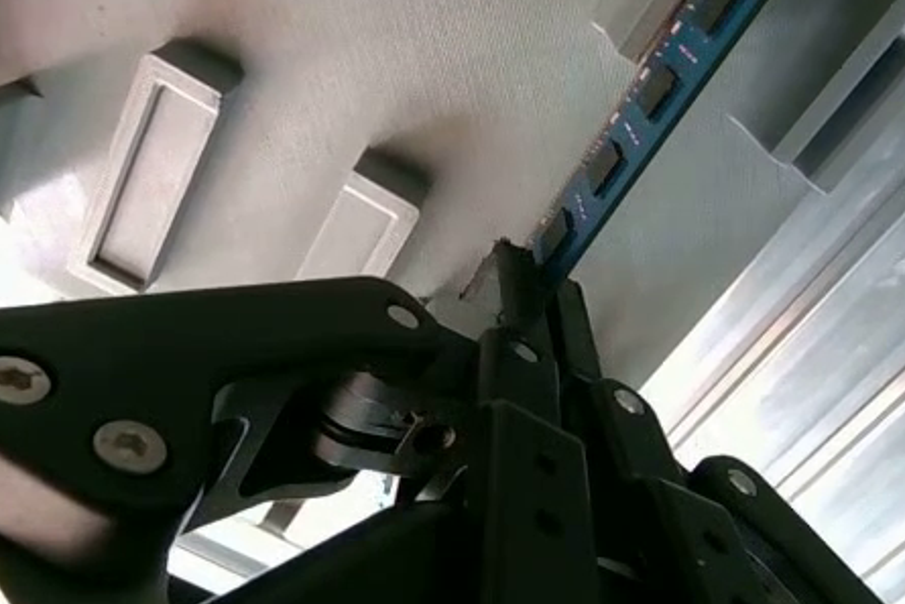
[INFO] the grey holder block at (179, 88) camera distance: 6.5 inches.
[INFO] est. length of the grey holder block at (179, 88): 2.4 inches.
